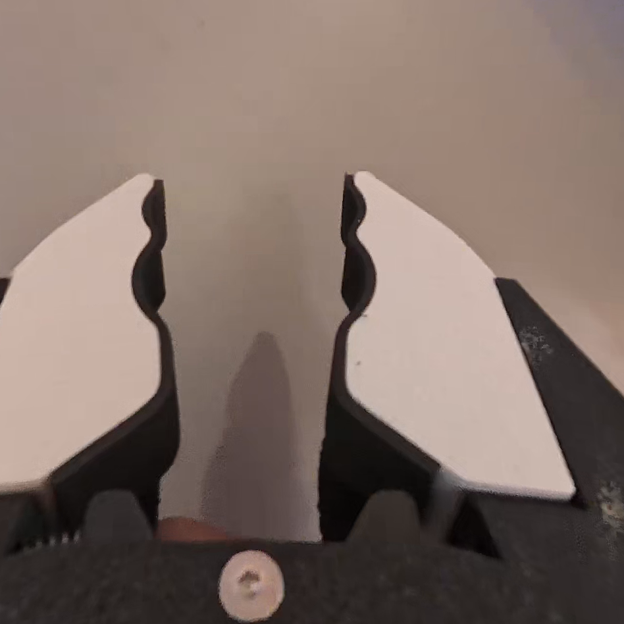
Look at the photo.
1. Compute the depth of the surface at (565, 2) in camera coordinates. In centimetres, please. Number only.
30.2
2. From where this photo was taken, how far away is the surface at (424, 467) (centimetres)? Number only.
6.9
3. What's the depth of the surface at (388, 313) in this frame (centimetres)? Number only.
8.8
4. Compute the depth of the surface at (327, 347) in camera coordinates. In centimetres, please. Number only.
19.7
